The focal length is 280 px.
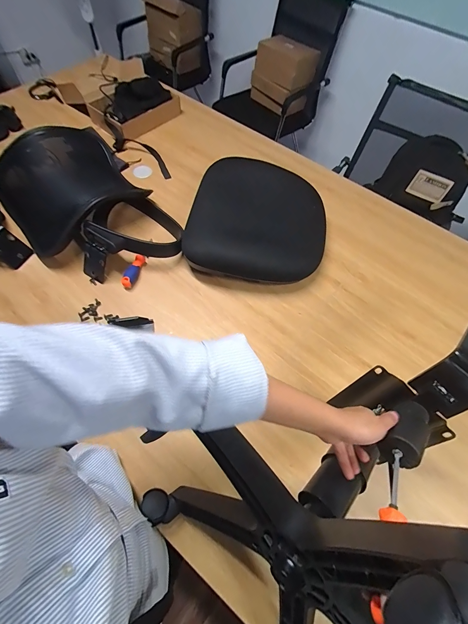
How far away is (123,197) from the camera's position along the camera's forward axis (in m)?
0.858

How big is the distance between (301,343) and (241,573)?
49.3 cm

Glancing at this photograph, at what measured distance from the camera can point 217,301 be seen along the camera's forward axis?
31.07 inches

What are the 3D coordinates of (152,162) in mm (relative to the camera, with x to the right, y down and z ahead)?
(-309, -566, 1064)

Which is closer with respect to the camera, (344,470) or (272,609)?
(344,470)

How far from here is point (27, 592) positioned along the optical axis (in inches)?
9.11

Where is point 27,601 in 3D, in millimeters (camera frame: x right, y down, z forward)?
(-168, 236, 228)

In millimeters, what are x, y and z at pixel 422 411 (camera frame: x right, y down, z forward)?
(288, 152, 431)

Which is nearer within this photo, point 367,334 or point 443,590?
point 443,590

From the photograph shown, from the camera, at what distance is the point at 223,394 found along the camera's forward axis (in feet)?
0.990

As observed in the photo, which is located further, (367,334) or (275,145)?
(275,145)

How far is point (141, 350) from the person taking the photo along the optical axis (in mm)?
273

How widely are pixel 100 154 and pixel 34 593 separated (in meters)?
1.305

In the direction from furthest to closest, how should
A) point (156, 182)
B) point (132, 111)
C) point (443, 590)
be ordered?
1. point (132, 111)
2. point (156, 182)
3. point (443, 590)

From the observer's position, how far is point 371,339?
77.7cm

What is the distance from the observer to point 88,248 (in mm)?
778

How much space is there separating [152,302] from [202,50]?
2.246 m

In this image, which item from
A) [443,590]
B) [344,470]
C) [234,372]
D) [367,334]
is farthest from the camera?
[367,334]

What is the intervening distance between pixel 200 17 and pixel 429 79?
5.107 ft

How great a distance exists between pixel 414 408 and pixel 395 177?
41.49 inches

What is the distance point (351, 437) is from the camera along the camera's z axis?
0.355 m

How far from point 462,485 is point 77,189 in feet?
4.827

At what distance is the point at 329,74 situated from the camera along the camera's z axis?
5.823 ft
